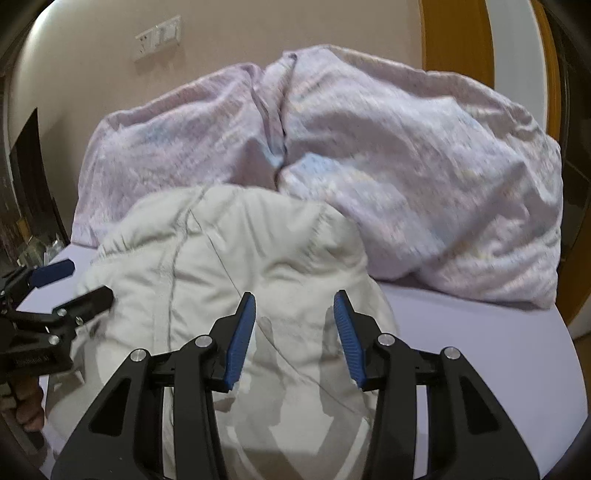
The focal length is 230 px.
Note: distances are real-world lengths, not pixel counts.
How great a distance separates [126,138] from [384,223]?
18.64 inches

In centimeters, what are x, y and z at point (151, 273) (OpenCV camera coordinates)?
(-10.2, 2.4, 13.7)

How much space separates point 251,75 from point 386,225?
0.321 m

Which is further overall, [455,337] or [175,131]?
[175,131]

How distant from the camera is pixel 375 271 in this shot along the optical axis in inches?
11.57

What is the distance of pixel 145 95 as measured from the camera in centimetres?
39.8

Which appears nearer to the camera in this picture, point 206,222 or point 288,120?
point 206,222

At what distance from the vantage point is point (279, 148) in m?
0.320

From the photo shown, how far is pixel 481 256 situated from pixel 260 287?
0.301 meters

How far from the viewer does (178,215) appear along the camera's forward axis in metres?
0.173

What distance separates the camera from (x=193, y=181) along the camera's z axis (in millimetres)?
318

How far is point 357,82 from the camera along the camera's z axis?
257 mm

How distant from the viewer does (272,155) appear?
0.323m

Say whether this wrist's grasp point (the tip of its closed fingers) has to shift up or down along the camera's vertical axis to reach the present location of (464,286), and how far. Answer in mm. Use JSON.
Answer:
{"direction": "down", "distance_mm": 31}

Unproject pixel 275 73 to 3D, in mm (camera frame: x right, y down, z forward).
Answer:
(-31, -262, 289)

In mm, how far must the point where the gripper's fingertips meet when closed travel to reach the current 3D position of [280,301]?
12

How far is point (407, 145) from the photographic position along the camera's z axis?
0.771 ft

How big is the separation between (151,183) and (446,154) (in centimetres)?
43.6

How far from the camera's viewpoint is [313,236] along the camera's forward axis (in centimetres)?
14.8

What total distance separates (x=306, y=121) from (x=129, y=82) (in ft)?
1.807

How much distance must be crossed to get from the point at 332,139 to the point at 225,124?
16.4 centimetres

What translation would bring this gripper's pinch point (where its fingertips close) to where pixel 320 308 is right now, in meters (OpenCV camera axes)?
(0.014, 0.005, 0.003)

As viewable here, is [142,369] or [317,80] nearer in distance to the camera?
[142,369]

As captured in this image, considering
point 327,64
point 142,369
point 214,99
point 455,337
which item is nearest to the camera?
point 142,369

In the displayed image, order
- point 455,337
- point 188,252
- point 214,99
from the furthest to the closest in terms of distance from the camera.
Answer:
point 214,99
point 455,337
point 188,252

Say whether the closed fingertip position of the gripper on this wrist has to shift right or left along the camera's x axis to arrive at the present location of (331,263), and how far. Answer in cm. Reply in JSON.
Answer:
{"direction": "right", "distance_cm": 2.2}

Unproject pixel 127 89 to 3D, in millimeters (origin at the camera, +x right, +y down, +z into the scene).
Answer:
(-462, -415, 394)
